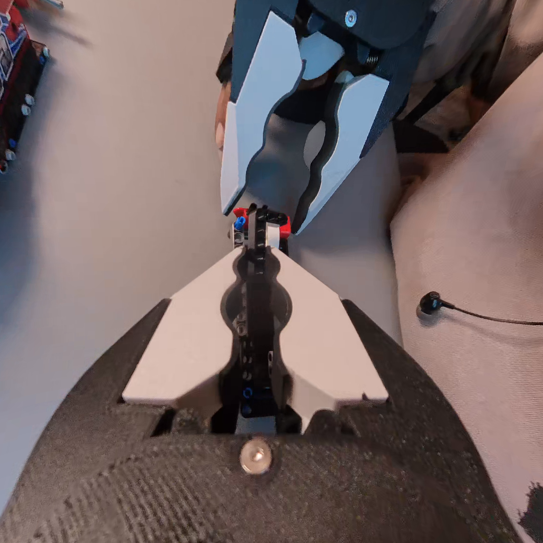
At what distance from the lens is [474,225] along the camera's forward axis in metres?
0.19

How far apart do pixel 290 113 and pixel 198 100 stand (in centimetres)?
7.9

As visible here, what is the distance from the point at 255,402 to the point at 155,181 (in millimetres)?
153

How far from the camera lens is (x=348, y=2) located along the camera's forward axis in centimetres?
12.7

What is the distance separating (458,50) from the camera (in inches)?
10.38

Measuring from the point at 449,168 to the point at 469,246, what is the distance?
68 millimetres

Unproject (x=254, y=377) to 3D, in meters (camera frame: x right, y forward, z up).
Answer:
(-0.010, 0.146, -0.059)

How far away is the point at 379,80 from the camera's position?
0.498 feet

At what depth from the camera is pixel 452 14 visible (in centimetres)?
22.6

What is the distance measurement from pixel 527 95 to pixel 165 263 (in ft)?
0.86

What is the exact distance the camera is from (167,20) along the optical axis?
0.709 ft

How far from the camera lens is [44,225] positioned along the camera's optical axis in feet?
0.47

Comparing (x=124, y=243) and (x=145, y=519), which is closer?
(x=145, y=519)

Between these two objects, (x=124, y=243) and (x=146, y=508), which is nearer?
(x=146, y=508)

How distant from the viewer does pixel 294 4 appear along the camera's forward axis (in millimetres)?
125

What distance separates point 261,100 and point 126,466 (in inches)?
6.22

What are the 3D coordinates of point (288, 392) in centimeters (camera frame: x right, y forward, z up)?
(0.4, 7.2, -3.3)

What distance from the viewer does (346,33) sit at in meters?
0.14

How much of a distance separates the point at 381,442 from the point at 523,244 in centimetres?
17.7

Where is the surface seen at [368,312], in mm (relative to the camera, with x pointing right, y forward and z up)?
(76, 219, -34)
